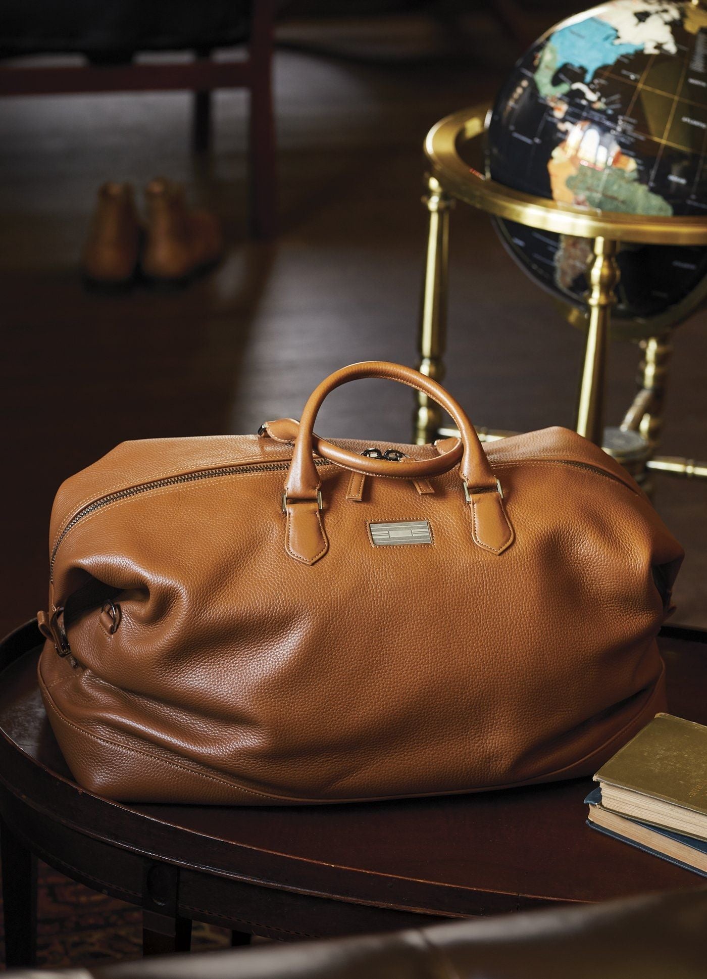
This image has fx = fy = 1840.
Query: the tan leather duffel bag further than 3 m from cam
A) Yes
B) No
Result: B
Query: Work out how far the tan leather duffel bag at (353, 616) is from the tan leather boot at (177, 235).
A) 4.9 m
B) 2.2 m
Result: B
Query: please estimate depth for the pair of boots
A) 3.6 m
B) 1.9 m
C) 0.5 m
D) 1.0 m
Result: A
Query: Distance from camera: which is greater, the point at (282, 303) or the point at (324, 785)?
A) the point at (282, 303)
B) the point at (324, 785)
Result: A
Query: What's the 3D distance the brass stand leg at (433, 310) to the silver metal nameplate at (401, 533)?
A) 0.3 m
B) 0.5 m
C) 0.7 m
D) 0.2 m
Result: C
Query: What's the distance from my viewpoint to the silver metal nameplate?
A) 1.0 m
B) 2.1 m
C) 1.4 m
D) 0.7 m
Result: C
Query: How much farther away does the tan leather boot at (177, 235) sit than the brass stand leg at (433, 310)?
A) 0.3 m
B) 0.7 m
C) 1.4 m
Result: C
